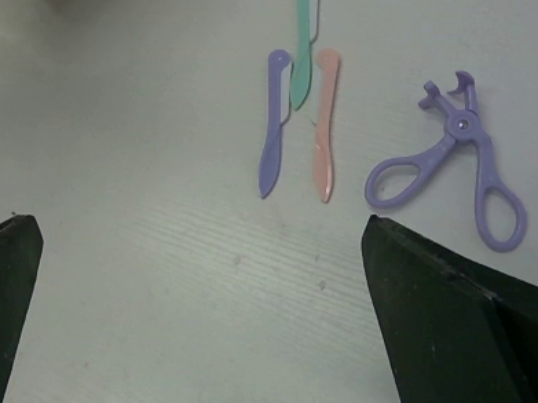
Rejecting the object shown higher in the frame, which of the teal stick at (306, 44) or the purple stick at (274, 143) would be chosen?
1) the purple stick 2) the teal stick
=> 1
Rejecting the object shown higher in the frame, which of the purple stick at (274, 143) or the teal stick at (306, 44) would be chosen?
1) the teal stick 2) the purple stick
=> 2
